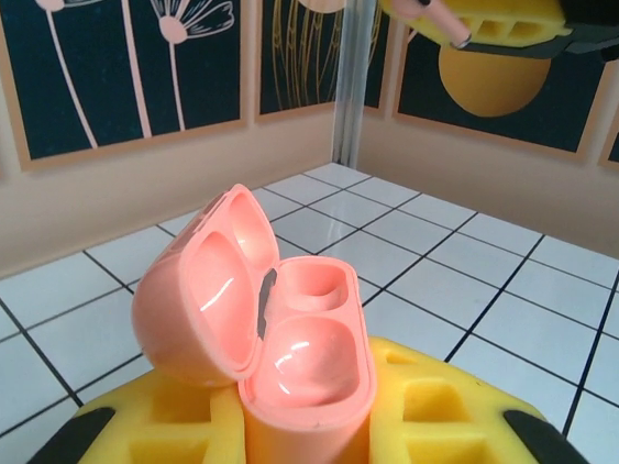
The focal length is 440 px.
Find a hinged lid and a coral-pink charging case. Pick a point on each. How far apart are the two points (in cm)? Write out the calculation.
Hinged lid: at (206, 265), depth ≈ 7.6 cm
Coral-pink charging case: at (208, 294), depth ≈ 7.3 cm
Difference across the image ≈ 0.5 cm
Depth difference = 7.6 − 7.3 = 0.3 cm
Distance = √(difference across the image² + depth difference²) = √(0.5² + 0.3²) = 0.6 cm
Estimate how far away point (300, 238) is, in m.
0.59
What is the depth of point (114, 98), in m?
0.53
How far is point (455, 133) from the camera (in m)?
0.76
